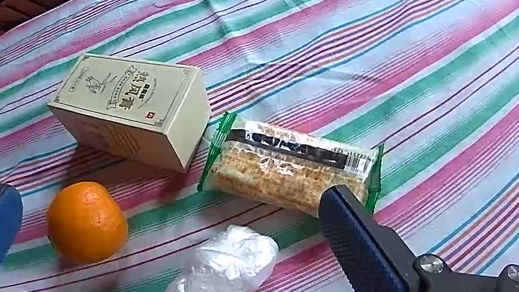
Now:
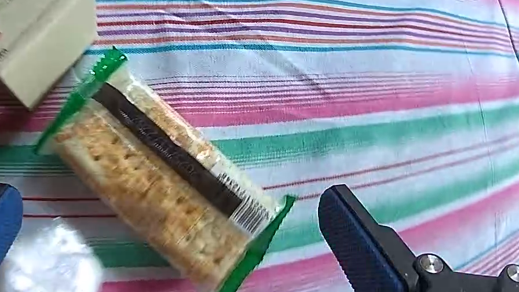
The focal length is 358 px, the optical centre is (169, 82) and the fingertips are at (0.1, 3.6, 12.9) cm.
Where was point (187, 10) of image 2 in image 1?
[261, 73]
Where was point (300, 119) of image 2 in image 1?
[366, 102]
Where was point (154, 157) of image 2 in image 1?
[280, 155]
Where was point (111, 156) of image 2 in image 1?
[252, 165]
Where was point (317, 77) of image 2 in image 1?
[364, 72]
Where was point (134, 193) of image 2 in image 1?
[275, 180]
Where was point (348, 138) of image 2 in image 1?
[405, 97]
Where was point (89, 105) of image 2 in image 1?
[225, 146]
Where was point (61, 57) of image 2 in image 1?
[195, 126]
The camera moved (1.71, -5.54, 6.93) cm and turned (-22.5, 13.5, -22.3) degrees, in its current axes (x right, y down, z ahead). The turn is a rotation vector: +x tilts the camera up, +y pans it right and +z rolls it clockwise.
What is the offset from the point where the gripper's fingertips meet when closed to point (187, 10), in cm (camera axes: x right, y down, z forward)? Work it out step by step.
Match in image 1: (261, 73)
Lens distortion: small
Without the rotation = (261, 73) rotated by (22.5, -13.5, 22.3) degrees = (204, -49)
Parallax in y = -49 - 10 = -59 px
Pixels from centre = -49 - 82 = -131 px
Depth = (focal length · move down - pixels from centre · move ahead) / parallax = (358 · (-5.54) - (-131) · 6.93) / (-59) = (-1983.32 - (-907.83)) / (-59) = -1075.49 / (-59) = 18.2 cm
Right of the camera = (x - centre x) · depth / focal length = (187 - 169) · 18.2 / 358 = 0.9 cm
Down from the camera = (y - centre y) · depth / focal length = (10 - 82) · 18.2 / 358 = -3.7 cm
Offset = (right, down, depth) - fingertips = (0.9, -3.7, 18.2) - (0.1, 3.6, 12.9) = (0.8, -7.3, 5.3) cm
If I closed now, would that point be between the fingertips? no
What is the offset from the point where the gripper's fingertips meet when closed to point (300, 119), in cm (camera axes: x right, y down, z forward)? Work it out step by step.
Match in image 1: (366, 102)
Lens distortion: too large to triangulate
Depth by eye ≈ 17.6 cm
Right of the camera ≈ 6.8 cm
Down from the camera ≈ 1.9 cm
Offset = (right, down, depth) - fingertips = (6.8, 1.9, 17.6) - (0.1, 3.6, 12.9) = (6.7, -1.7, 4.7) cm
If I closed now, would that point be between the fingertips? no
